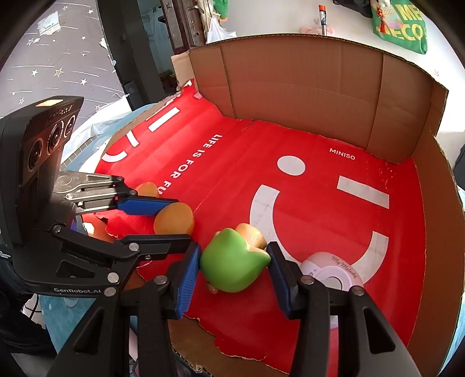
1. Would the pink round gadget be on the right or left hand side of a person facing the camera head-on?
left
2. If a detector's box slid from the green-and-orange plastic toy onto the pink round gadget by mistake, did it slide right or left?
right
